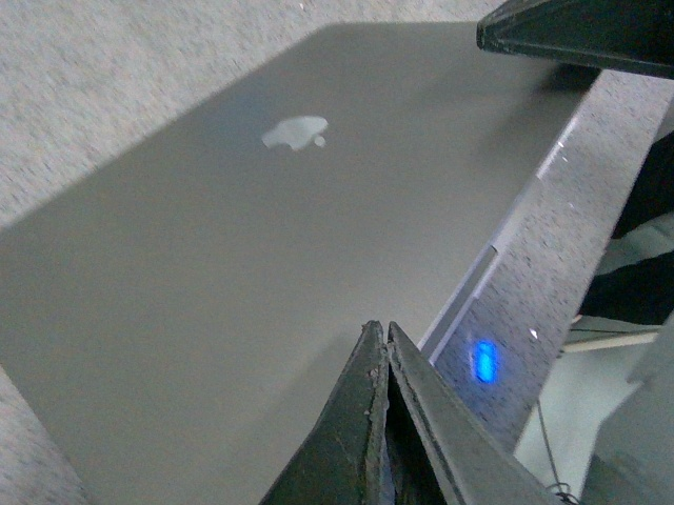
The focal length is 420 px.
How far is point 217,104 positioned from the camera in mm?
281

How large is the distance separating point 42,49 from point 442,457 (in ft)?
1.205

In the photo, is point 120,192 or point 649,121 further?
point 649,121

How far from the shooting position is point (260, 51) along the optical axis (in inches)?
13.18

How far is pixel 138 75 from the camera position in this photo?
11.84 inches

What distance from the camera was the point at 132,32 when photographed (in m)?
0.319

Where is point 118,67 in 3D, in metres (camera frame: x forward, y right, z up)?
(0.300, -0.157, 0.137)

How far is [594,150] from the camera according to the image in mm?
348

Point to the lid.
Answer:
[242, 241]

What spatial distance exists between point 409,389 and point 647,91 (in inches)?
18.99

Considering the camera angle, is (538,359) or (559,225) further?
(559,225)

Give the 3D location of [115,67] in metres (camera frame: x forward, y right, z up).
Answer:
(0.300, -0.159, 0.137)

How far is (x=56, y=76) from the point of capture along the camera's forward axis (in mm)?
286

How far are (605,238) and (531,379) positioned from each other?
13.5cm

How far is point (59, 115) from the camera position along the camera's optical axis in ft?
0.892

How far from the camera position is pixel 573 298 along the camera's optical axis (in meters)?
0.273

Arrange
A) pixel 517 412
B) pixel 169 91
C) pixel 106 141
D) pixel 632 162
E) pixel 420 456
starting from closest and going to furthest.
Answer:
pixel 420 456 → pixel 517 412 → pixel 106 141 → pixel 169 91 → pixel 632 162

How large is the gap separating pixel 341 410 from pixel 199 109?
0.850 ft
